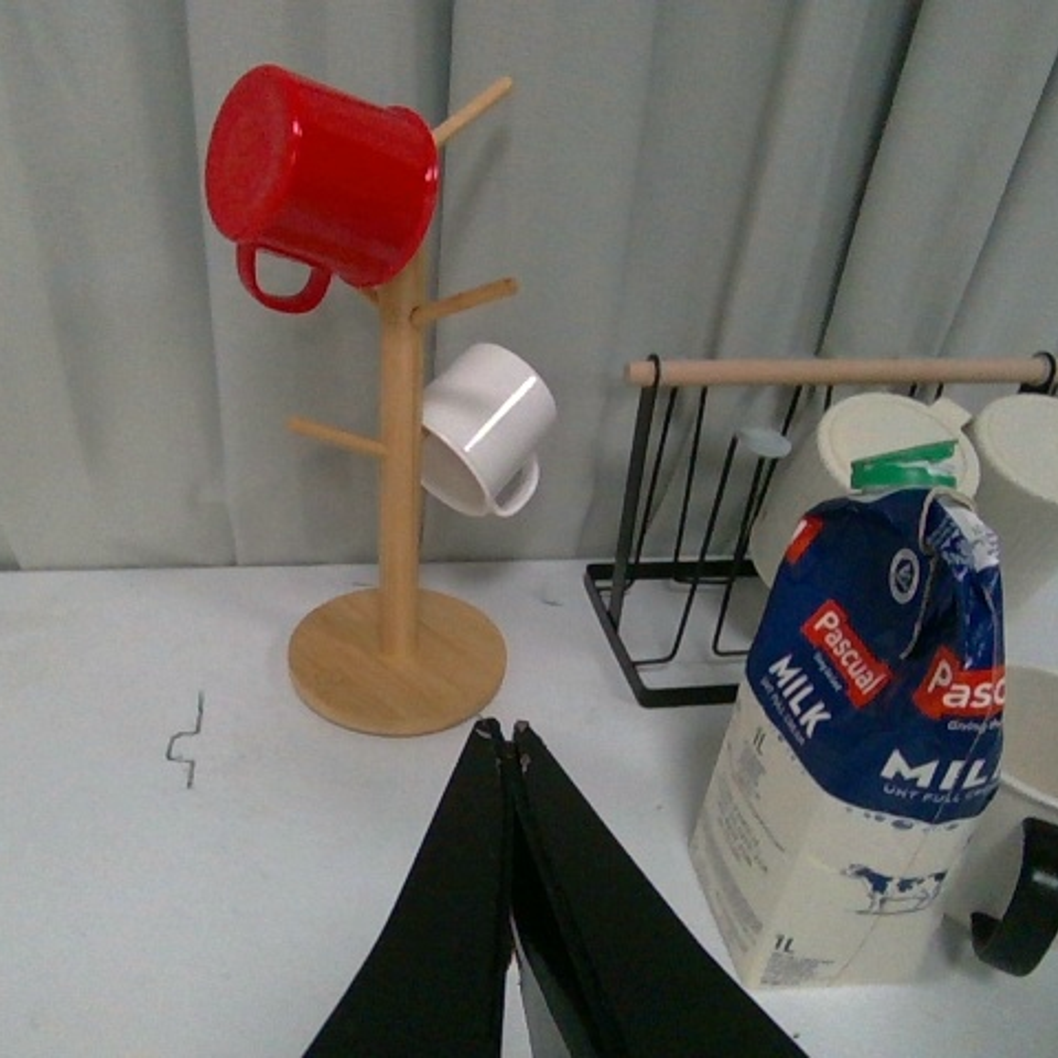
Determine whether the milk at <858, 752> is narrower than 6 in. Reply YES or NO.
YES.

